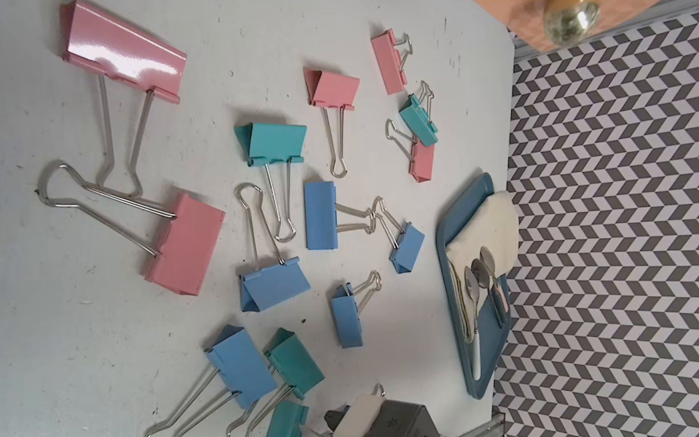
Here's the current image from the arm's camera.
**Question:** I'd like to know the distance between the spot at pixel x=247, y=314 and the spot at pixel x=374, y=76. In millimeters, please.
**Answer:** 270

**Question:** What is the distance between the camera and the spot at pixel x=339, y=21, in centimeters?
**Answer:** 38.5

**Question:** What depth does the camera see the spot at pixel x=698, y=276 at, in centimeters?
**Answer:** 61.9

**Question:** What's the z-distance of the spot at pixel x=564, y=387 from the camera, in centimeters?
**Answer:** 70.3

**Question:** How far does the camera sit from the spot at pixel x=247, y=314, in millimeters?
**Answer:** 281

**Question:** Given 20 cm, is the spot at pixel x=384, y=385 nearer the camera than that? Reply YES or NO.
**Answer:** NO

